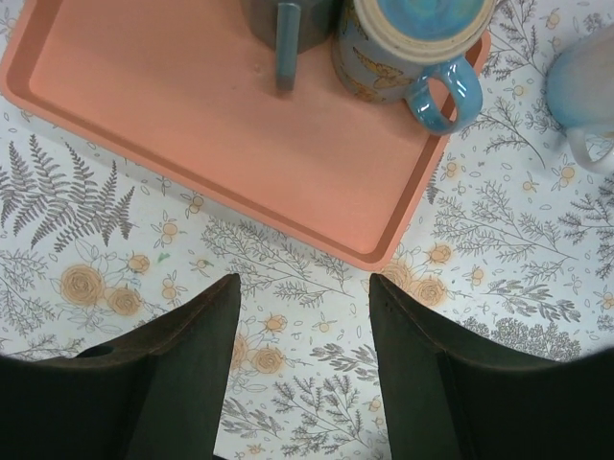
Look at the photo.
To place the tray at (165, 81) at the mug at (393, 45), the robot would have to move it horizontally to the right in the image.
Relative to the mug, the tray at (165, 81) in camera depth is farther.
